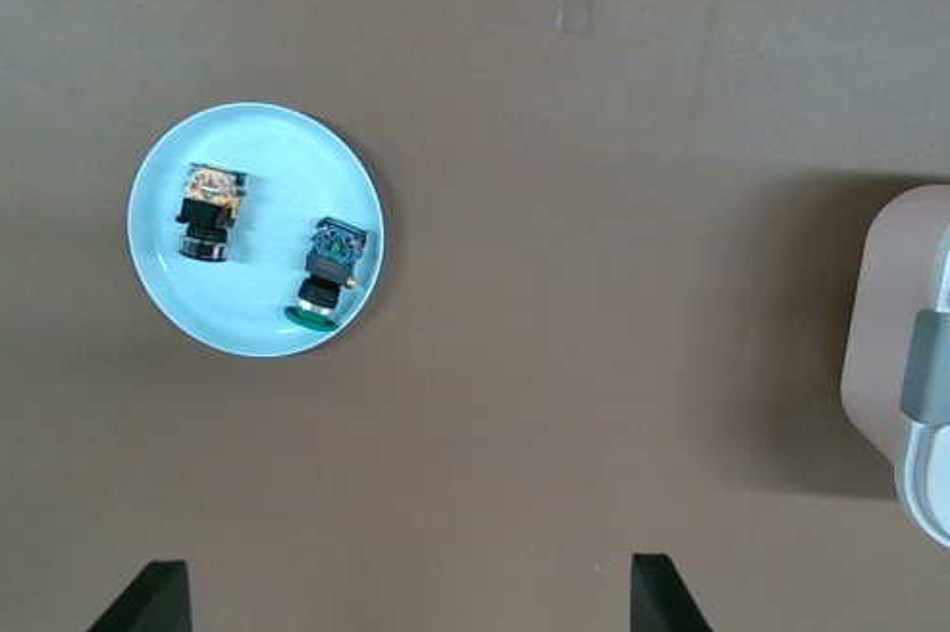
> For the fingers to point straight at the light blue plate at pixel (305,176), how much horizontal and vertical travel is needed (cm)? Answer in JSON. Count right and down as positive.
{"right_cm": -10.5, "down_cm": -11.1}
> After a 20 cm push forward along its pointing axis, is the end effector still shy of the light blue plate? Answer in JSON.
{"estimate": true}
